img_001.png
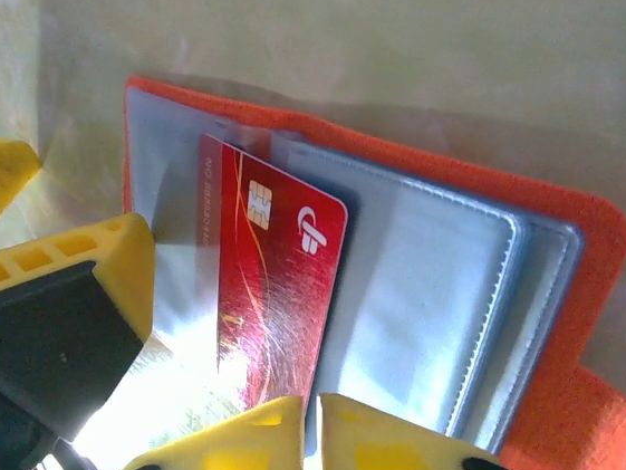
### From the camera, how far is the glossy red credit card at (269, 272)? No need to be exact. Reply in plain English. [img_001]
Somewhere near 12 centimetres.

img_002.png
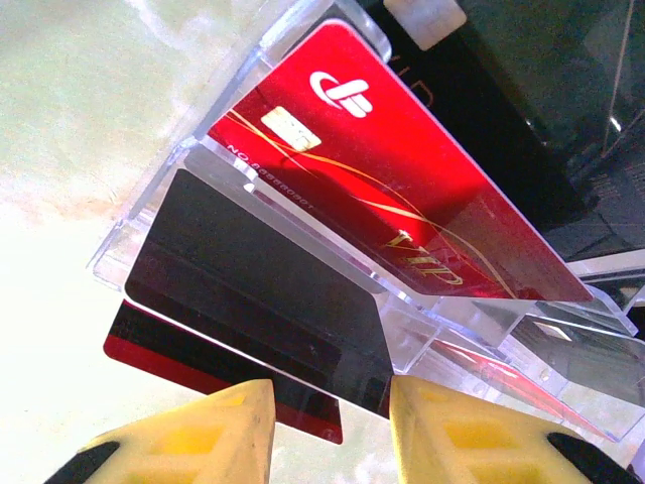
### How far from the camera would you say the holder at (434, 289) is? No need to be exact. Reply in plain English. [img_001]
That's 9 centimetres.

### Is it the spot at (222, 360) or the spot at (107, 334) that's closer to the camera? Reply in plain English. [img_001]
The spot at (107, 334), it seems.

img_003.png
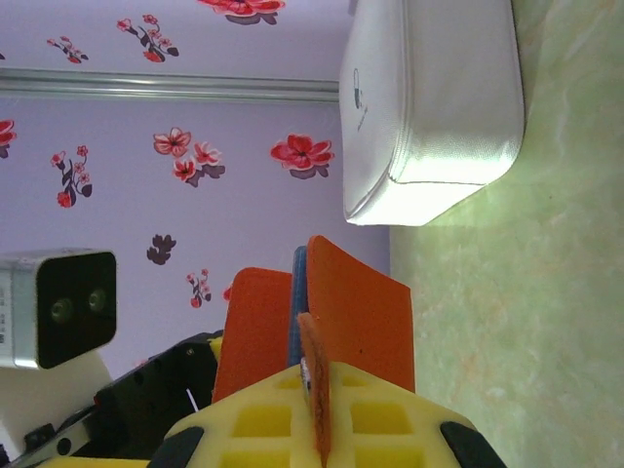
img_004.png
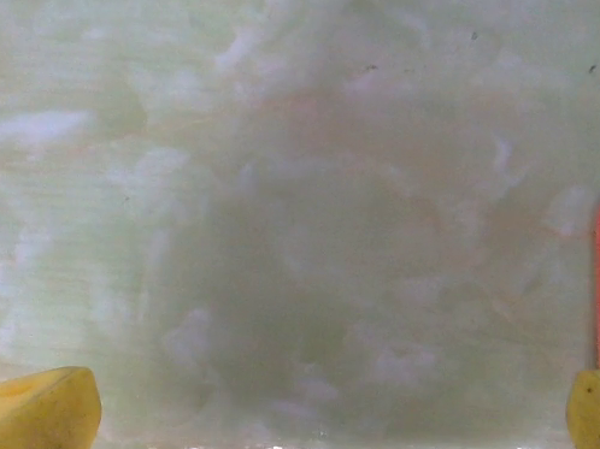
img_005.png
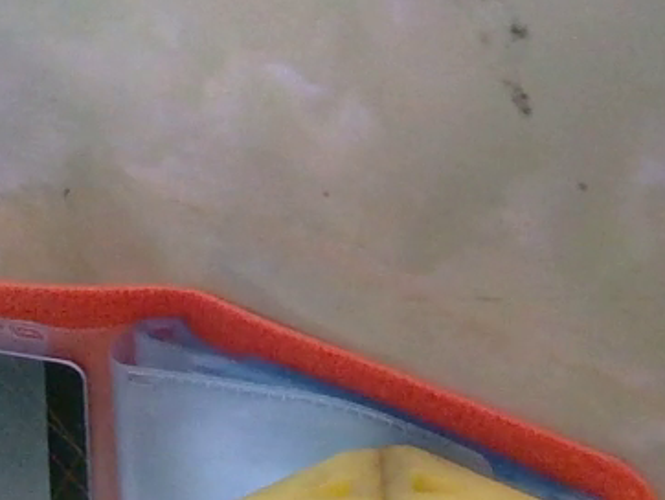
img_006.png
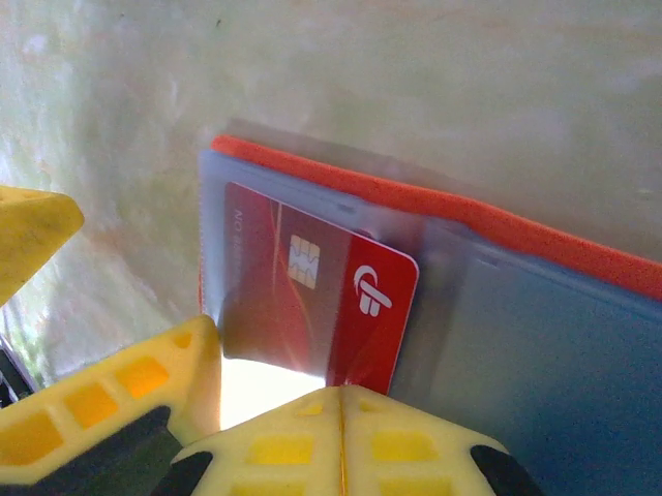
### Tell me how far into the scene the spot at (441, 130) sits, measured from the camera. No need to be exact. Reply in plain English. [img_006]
Somewhere near 8 centimetres.

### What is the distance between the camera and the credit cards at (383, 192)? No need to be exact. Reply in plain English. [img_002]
It's about 8 centimetres away.

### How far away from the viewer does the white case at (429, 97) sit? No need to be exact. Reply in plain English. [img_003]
Somewhere near 26 centimetres.

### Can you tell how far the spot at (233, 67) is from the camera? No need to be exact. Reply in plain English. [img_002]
The spot at (233, 67) sits about 14 centimetres away.

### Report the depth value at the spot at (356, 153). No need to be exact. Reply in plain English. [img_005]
9 centimetres from the camera.

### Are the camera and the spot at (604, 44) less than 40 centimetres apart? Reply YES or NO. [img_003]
YES

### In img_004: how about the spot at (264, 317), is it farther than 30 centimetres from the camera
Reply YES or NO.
NO

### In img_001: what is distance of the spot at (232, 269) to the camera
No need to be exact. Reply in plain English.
The depth is 13 centimetres.

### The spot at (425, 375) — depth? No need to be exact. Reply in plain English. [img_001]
10 centimetres, roughly.

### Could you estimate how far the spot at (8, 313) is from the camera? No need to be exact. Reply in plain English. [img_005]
About 11 centimetres.

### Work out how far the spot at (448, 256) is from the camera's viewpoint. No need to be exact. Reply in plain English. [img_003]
That's 40 centimetres.

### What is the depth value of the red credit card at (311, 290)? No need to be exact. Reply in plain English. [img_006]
Roughly 10 centimetres from the viewpoint.

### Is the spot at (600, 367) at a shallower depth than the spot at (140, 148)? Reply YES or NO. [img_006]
YES

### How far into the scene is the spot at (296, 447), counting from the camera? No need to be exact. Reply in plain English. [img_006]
Maybe 7 centimetres.

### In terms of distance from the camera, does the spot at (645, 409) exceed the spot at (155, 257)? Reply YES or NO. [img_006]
NO

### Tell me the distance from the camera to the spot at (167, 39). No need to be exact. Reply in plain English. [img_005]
Estimated at 10 centimetres.

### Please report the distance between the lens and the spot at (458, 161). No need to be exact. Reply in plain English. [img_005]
8 centimetres, roughly.

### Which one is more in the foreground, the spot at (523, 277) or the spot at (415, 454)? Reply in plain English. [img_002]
Looks like the spot at (415, 454).

